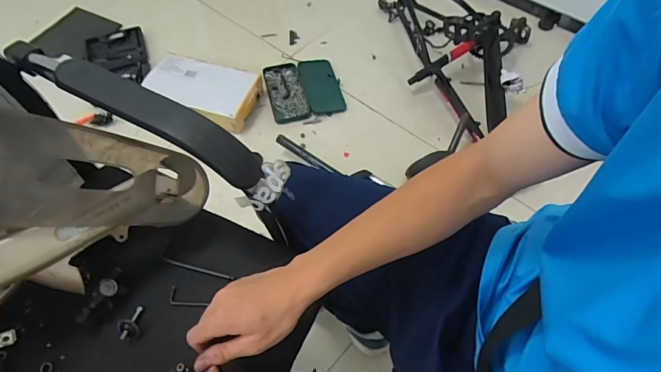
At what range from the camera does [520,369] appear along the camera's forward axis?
1.214 feet

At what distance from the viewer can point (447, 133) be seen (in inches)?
62.24

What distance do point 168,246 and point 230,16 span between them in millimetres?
1208

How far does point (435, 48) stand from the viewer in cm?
142.8

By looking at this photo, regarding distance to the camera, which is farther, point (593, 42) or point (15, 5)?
point (15, 5)

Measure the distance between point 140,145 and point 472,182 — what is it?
0.413m

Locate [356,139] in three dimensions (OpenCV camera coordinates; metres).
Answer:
(0.079, -0.146, 1.243)

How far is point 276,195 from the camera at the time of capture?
0.485 meters

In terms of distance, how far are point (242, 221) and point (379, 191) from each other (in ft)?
0.689

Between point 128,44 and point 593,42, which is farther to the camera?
point 128,44

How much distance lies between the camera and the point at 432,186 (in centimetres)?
39.6

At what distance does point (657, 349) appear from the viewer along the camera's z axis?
24.4cm

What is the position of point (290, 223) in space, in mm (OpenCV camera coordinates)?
(-58, 53, 564)

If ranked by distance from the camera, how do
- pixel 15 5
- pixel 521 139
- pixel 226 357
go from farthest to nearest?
pixel 15 5
pixel 226 357
pixel 521 139

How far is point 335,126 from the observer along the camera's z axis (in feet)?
4.193

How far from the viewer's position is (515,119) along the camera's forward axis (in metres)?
0.363

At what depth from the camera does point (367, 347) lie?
0.888 m

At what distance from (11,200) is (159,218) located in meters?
0.155

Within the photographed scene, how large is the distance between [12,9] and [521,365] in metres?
2.039

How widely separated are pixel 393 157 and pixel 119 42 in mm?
1045

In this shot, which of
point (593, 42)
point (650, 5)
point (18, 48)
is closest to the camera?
point (650, 5)

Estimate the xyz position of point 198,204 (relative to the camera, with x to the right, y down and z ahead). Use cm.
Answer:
(-18.3, 2.5, 54.2)

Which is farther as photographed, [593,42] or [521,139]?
[521,139]
